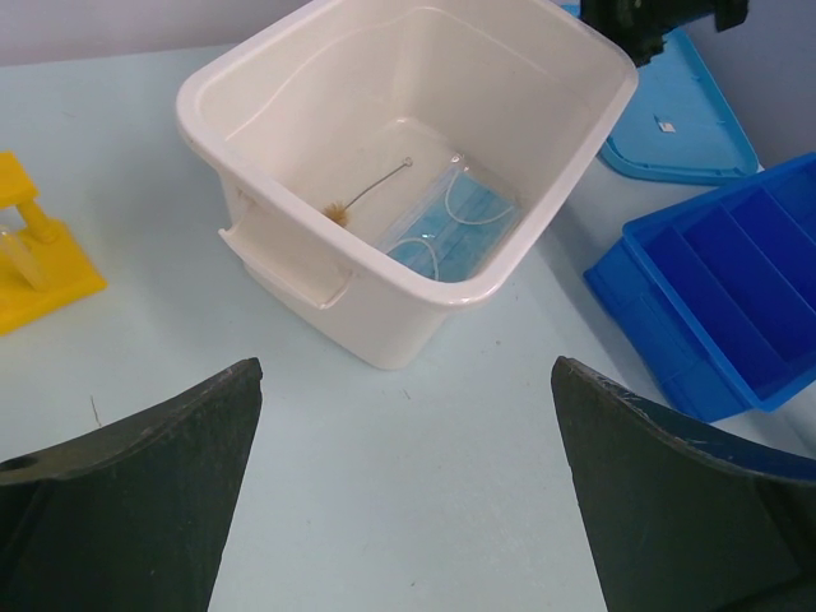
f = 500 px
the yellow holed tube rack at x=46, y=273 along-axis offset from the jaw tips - 0.19 meters
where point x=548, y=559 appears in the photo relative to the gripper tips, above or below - below
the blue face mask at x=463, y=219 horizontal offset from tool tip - right by 0.06 meters
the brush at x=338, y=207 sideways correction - left by 0.07 meters
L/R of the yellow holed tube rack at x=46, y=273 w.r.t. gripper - left
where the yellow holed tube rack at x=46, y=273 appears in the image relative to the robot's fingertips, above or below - above
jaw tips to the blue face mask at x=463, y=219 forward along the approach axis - 0.33 meters
